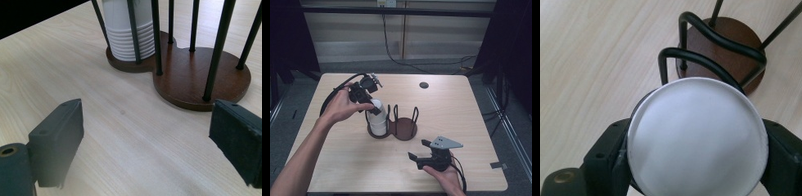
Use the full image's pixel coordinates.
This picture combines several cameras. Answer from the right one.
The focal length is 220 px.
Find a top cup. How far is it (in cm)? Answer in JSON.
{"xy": [697, 150], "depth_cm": 8.4}
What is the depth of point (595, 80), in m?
0.267
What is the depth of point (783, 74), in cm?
26.8
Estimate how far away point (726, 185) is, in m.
0.083
